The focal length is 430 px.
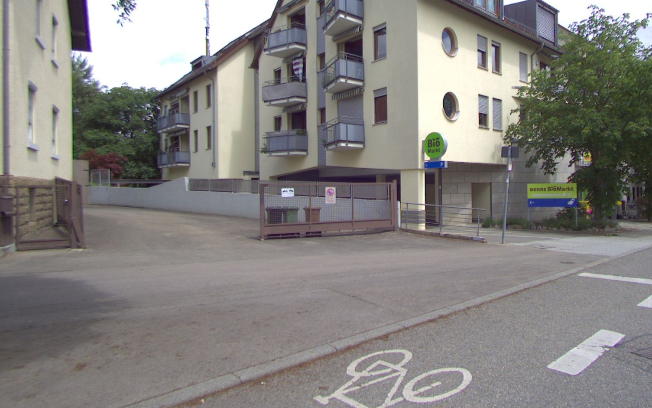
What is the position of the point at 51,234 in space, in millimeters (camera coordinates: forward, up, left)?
(13066, -831, 7921)

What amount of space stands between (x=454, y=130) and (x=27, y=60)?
15.1 m

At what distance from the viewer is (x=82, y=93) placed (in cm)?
4006

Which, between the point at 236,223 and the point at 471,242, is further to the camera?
the point at 236,223

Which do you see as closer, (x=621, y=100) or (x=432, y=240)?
(x=432, y=240)

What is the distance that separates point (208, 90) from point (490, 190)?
19.9 meters

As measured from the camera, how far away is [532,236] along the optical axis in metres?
14.6

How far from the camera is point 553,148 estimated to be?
2256 centimetres

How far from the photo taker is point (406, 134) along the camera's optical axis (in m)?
17.6

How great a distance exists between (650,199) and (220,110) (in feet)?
92.3

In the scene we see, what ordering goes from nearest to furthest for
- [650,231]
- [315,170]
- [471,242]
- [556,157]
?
[471,242] < [650,231] < [556,157] < [315,170]

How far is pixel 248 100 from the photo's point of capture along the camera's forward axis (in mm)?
29828

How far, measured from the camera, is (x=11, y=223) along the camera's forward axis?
10.4 meters

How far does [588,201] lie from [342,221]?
13.1 m

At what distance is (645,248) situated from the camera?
1146cm

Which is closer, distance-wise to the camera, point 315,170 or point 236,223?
point 236,223

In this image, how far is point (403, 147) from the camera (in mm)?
17787

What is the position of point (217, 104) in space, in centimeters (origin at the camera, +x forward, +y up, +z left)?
(2855, 631, 708)

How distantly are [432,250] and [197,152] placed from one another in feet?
79.3

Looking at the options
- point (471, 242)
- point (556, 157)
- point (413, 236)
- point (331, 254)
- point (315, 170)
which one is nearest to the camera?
point (331, 254)

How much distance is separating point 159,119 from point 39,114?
22.9 metres

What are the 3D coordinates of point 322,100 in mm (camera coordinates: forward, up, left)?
(22238, 5170, 159)

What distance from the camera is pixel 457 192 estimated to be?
2063 centimetres
